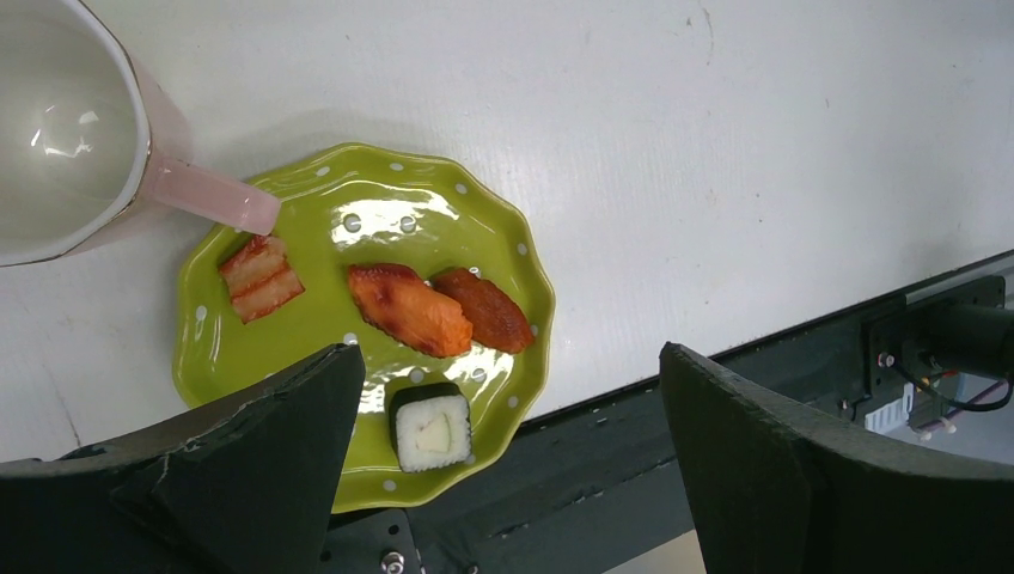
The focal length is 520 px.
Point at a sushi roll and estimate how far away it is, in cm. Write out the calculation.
Pixel: (431, 427)
Edges: (424, 386), (436, 467)
Size in pixels = sqrt((436 - 424)^2 + (467 - 386)^2) = 82 px
Physical size: about 4.5 cm
Distance = focal length * physical size / size in pixels = 520 * 4.5 / 82 = 28.5 cm
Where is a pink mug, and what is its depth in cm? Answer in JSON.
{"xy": [96, 154], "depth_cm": 22.6}
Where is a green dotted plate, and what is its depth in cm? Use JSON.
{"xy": [385, 206], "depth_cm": 27.6}
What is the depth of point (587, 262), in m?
0.337
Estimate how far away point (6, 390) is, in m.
0.236
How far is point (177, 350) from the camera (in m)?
0.239
